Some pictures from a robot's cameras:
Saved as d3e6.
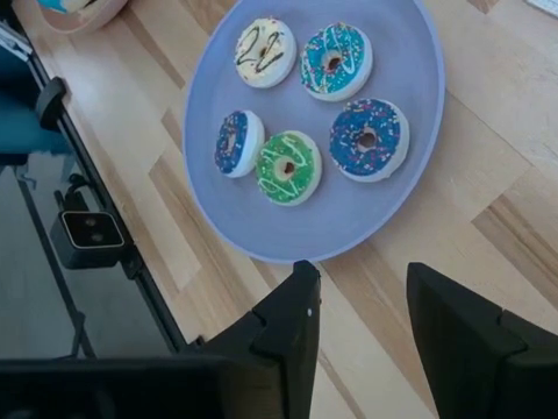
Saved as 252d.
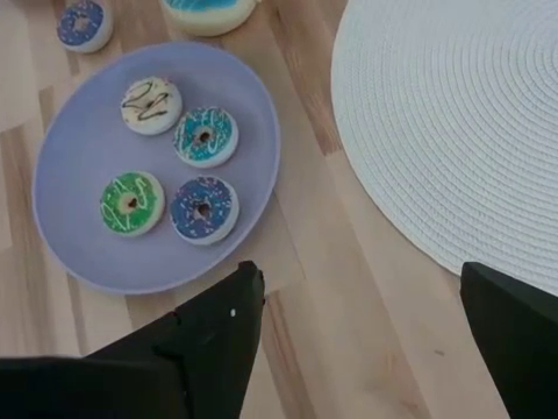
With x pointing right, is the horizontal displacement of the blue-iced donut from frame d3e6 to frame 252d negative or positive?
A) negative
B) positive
A)

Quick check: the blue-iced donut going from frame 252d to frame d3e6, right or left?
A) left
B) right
B)

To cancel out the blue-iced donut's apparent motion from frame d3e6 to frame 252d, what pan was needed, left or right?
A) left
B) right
A)

